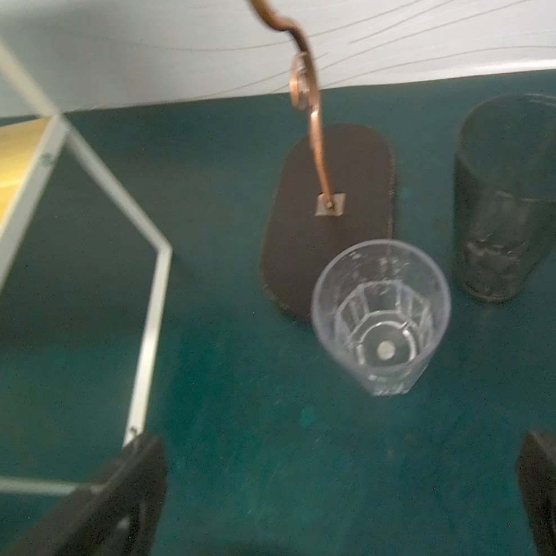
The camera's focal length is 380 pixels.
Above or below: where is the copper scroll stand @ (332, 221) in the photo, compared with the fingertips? In the photo, the copper scroll stand @ (332, 221) is above the fingertips.
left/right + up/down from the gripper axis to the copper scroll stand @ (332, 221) The gripper should go 0.003 metres left and 0.051 metres down.
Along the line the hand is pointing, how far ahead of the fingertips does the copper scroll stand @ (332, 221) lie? Close to 0.273 metres.
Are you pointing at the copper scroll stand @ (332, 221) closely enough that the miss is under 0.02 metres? no
